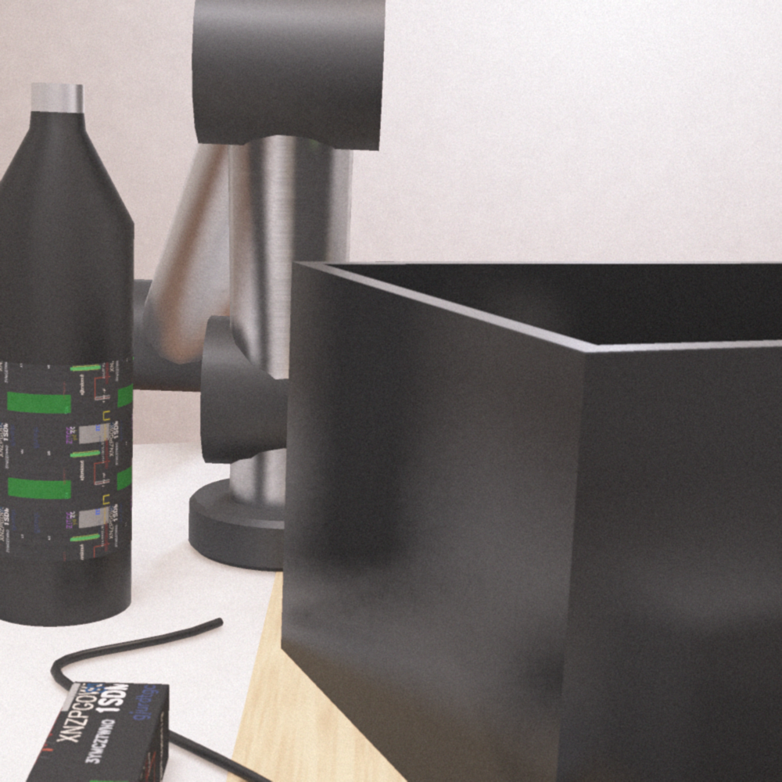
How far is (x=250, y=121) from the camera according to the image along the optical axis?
82.8 cm

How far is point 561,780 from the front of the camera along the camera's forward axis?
0.52 m

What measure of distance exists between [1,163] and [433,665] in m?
4.00

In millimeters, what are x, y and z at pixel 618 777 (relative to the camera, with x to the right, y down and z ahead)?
(86, 146, 530)

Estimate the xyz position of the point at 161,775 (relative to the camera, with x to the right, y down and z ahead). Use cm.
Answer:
(-10.3, 17.2, 63.1)

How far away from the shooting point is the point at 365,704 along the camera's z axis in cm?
68.5

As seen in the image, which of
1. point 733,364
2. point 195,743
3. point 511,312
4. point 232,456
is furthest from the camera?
point 232,456

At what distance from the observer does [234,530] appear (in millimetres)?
929

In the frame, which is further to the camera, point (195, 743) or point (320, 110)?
point (320, 110)

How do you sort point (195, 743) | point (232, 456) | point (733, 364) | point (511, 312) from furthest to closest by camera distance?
point (232, 456), point (511, 312), point (195, 743), point (733, 364)

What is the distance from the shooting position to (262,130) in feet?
2.74

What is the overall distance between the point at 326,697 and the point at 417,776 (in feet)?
0.36

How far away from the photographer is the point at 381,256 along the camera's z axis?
13.887 feet

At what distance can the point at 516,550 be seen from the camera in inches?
21.23

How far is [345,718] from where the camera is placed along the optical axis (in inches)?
27.87

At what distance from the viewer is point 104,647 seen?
0.77 m

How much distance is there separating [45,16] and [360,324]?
12.669 feet

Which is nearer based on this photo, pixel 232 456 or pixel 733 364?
pixel 733 364

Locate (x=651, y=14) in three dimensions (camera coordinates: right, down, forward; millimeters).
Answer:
(742, -1074, 4009)

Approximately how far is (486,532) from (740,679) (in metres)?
0.11

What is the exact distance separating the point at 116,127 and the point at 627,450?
12.985 ft

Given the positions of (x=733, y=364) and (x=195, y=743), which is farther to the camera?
(x=195, y=743)

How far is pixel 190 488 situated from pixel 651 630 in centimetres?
66.7
